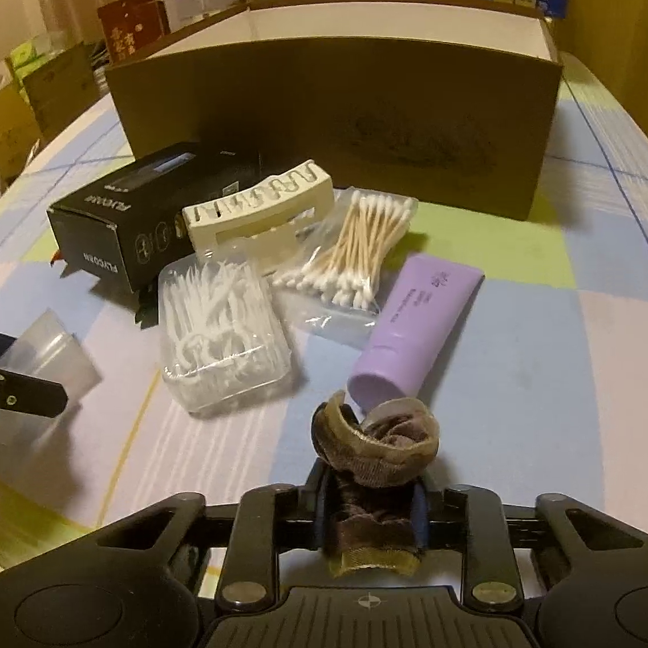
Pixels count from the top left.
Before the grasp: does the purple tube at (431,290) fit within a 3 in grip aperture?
yes
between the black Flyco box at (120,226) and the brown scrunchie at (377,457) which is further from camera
the black Flyco box
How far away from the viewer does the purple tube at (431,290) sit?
roughly 8.1 in
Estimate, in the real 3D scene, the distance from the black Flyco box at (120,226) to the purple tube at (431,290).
roughly 6.4 in
